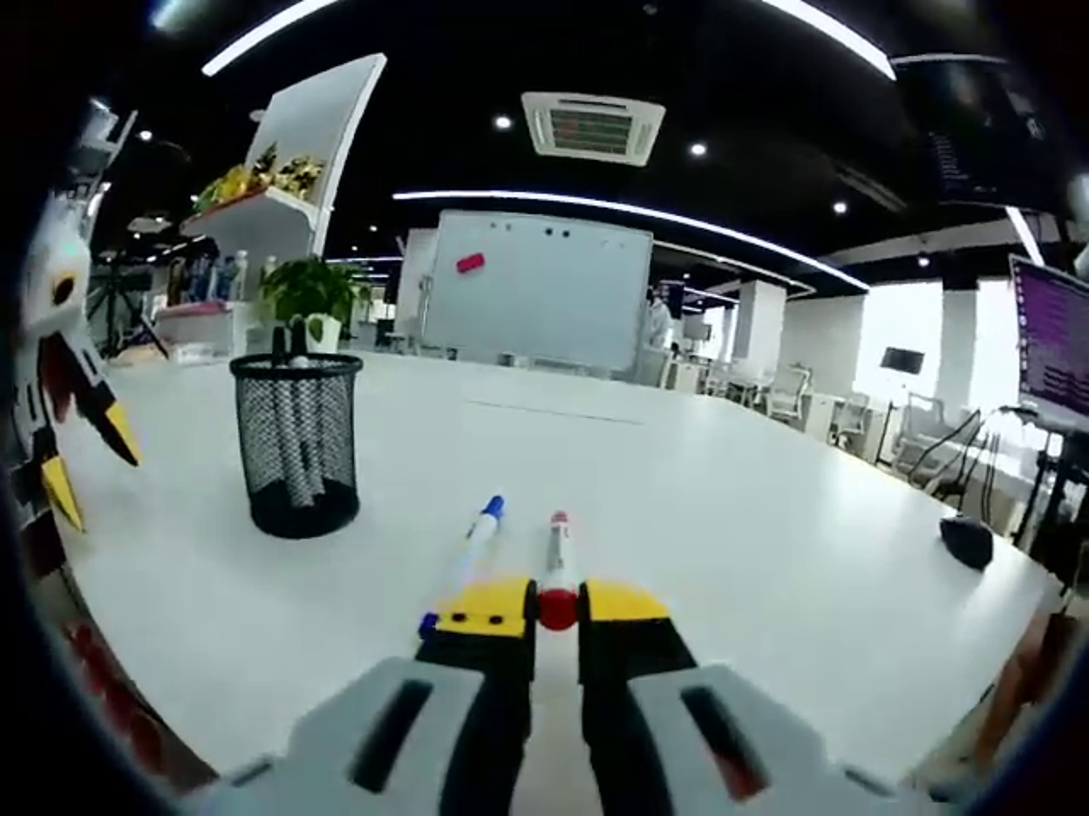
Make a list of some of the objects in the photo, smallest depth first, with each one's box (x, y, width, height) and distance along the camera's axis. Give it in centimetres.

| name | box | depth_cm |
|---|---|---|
| black mesh pen holder | [230, 354, 132, 185] | 14.3 |
| blue whiteboard marker | [419, 495, 86, 143] | 19.2 |
| green potted plant | [260, 257, 96, 97] | 73.7 |
| whiteboard | [422, 211, 231, 160] | 135.8 |
| office chair | [764, 366, 48, 57] | 330.7 |
| office chair | [830, 393, 39, 63] | 342.5 |
| computer monitor | [682, 314, 29, 28] | 589.4 |

